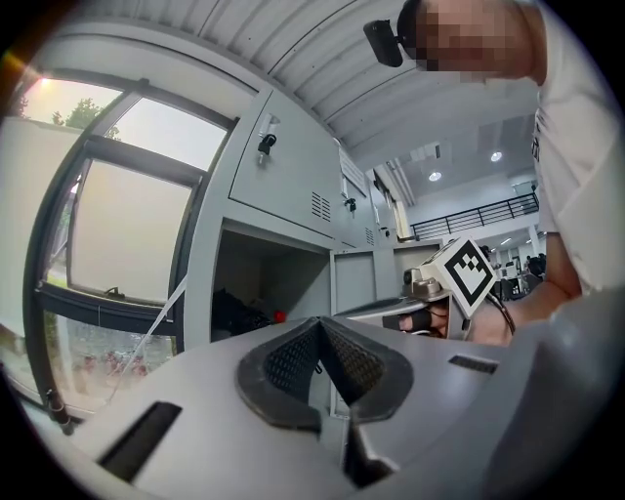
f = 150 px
The umbrella at (240, 312): more than 50 cm from the lens or not? Reply YES or NO.
NO.
How much distance separates the camera from the spot at (279, 151) (centimetres)? A rough figure will do.
30 cm.
What distance separates the umbrella at (240, 312) from the spot at (381, 312) (centimetres)? A rough figure will do.
35 cm.
How much is the distance from the spot at (342, 114) to the spot at (279, 151) (centimetres)? A rough figure will do.
158 cm.
What's the range from the camera to the spot at (381, 312) (centimetres)? A rough figure will do.
13 cm.
Tell me the depth offset from the spot at (379, 295) to the spot at (342, 114). [centimetres] A rough figure will do.
95 cm.
How far from the spot at (379, 295) is the spot at (296, 216) (centimetres)? A rough figure will do.
25 cm.
Guess how far the spot at (296, 216) is from the lens. [centimetres] A rough figure will do.
30 cm.
